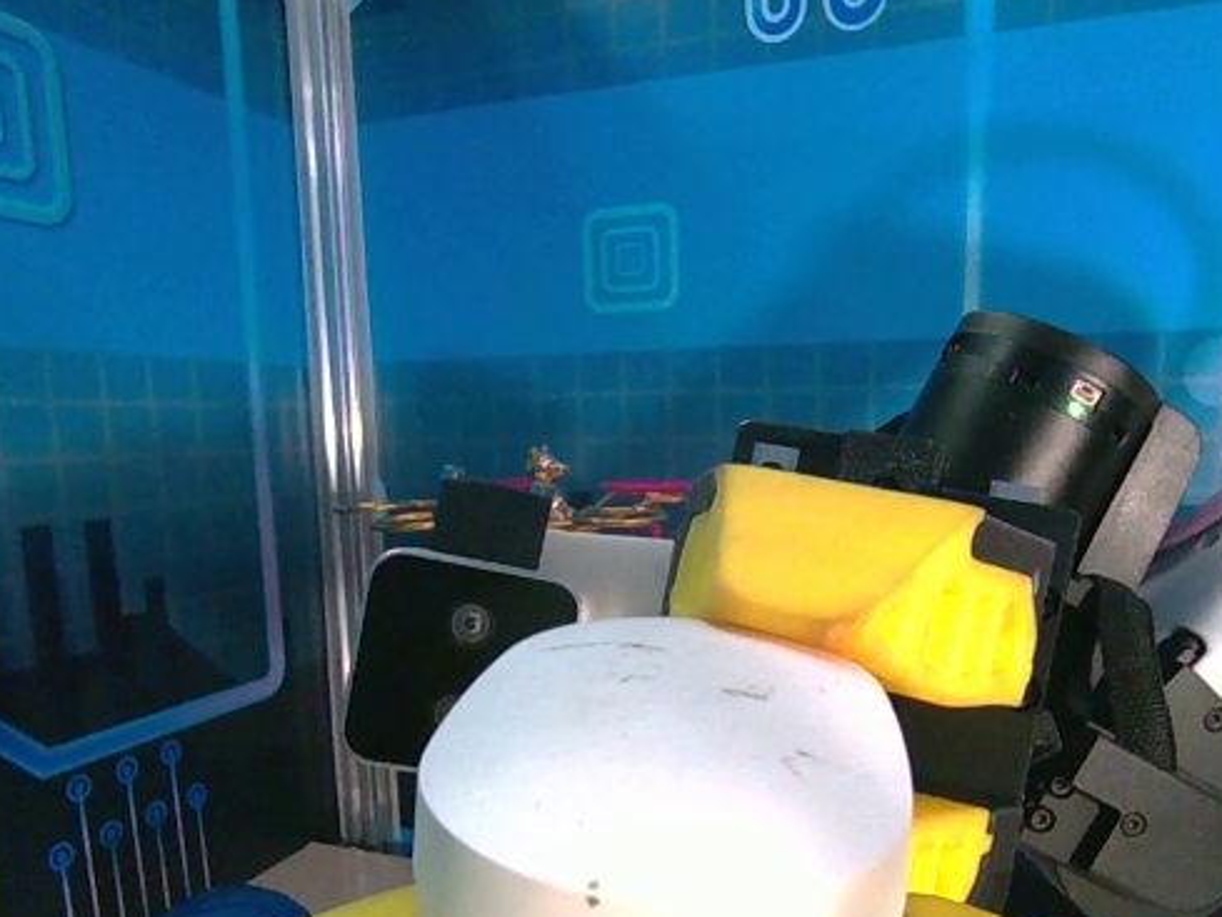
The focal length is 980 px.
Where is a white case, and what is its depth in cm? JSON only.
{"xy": [653, 843], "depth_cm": 6.3}
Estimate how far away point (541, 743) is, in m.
0.073
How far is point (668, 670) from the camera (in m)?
0.086
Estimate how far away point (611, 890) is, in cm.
6.0
